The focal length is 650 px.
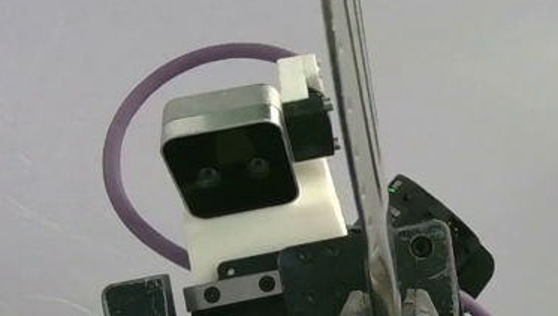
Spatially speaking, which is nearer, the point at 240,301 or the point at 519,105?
the point at 240,301

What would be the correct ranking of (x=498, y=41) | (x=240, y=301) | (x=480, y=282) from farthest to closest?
(x=498, y=41) → (x=480, y=282) → (x=240, y=301)

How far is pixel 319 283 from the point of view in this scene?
0.735 feet

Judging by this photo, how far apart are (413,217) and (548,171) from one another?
454mm

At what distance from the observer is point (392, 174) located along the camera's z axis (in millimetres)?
686

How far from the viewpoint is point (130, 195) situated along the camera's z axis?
2.301 feet

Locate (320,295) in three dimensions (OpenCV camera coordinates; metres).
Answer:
(0.015, 0.048, 0.223)

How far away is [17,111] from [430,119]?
0.416 metres

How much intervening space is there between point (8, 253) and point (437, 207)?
53.9 centimetres

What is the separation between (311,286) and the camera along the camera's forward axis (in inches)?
8.84

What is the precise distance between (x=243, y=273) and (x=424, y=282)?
0.227 feet

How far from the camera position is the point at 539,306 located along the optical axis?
0.683m

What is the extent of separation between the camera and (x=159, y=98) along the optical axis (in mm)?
698

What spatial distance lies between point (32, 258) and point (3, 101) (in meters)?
0.159

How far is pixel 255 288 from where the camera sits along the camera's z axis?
236 mm

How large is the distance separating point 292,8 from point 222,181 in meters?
0.476

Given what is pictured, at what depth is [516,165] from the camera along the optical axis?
0.681 meters

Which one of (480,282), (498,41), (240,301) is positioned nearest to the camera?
(240,301)

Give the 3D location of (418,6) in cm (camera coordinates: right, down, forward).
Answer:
(14.8, -15.9, 68.3)

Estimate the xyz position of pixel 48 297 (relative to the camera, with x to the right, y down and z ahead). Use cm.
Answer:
(-23.2, 14.5, 70.8)

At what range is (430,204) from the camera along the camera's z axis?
302mm

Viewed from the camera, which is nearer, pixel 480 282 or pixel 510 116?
pixel 480 282
